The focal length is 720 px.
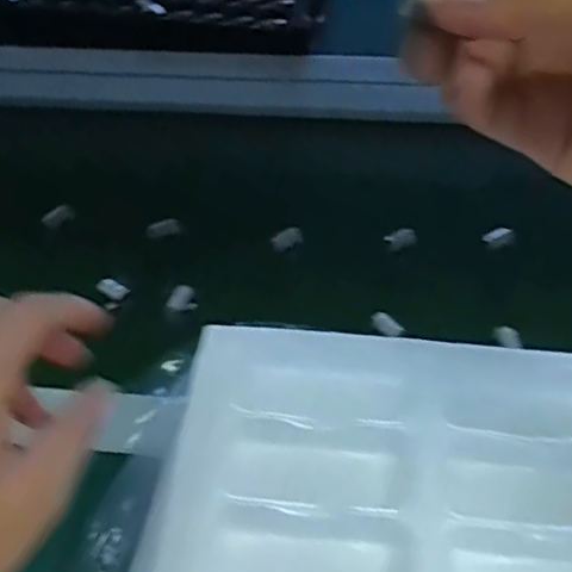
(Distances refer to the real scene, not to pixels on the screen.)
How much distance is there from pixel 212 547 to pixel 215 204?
31.6 cm

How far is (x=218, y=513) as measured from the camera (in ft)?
1.110

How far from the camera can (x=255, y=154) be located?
62.0 centimetres

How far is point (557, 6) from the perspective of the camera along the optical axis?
0.188 m

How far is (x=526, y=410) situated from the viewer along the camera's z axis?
1.182 feet

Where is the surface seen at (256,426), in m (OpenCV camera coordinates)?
(-0.014, 0.070, 0.363)

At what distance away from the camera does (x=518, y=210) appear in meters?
0.560

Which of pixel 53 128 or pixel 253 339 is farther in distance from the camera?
pixel 53 128

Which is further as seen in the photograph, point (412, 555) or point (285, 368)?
point (285, 368)

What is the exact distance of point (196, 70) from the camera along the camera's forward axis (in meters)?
0.646

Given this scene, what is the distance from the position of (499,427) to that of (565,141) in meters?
0.173

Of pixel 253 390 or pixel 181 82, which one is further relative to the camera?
pixel 181 82

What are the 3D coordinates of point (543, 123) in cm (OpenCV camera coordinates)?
(8.5, -5.4, 23.2)

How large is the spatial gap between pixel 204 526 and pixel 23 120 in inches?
17.40

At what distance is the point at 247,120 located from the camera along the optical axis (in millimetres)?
649

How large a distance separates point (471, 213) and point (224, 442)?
0.311 metres

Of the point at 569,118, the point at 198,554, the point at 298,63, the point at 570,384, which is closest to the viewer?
the point at 569,118

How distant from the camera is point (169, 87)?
0.650m

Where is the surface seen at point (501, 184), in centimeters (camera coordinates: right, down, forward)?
(17.5, -8.3, 57.5)

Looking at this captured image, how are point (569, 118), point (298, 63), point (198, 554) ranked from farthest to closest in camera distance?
point (298, 63)
point (198, 554)
point (569, 118)

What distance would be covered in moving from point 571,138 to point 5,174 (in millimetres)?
508

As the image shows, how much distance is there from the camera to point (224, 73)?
64.4 cm

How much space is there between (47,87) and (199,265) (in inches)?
9.53
